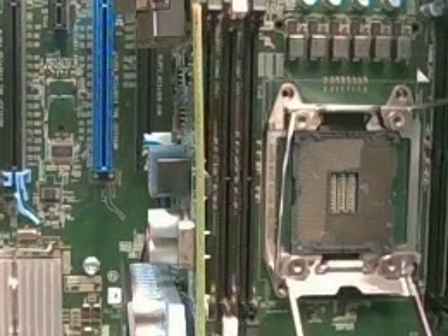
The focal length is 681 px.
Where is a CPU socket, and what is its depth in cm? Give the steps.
Location: (345, 200)
Edge pixels: (266, 258), (417, 243)
Size in the image = √((417 - 266)² + (258 - 243)²) = 152 px
Actual size ≈ 7.5 cm
Distance from the camera = focal length × actual size / size in the image = 681 × 7.5 / 152 = 33.6 cm
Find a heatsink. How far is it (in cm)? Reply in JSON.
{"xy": [14, 302], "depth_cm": 31.9}
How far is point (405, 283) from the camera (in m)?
0.324
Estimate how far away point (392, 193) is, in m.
0.328
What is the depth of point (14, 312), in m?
0.319
